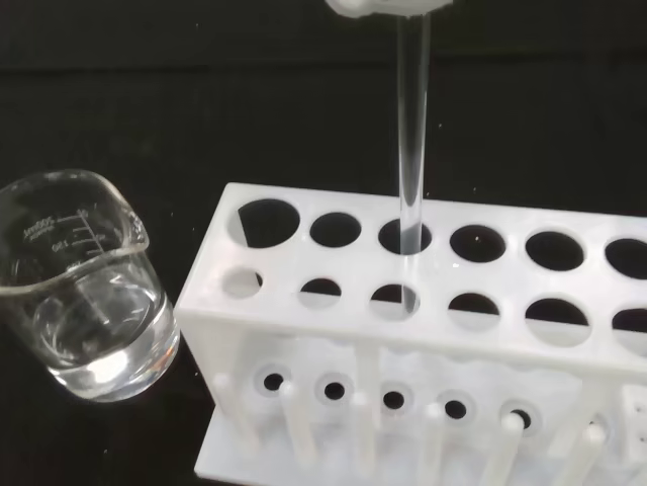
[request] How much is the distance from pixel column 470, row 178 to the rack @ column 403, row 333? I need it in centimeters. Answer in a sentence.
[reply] Pixel column 470, row 178 and the rack @ column 403, row 333 sit about 19.8 centimeters from each other.
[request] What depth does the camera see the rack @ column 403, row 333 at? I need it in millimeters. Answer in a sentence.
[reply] The depth of the rack @ column 403, row 333 is 220 millimeters.
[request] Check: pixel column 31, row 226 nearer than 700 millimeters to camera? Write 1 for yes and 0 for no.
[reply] 1
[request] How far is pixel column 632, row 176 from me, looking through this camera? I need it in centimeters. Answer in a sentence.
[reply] The distance from the camera to pixel column 632, row 176 is 38.3 centimeters.
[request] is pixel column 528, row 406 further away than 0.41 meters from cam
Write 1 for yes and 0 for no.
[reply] 0
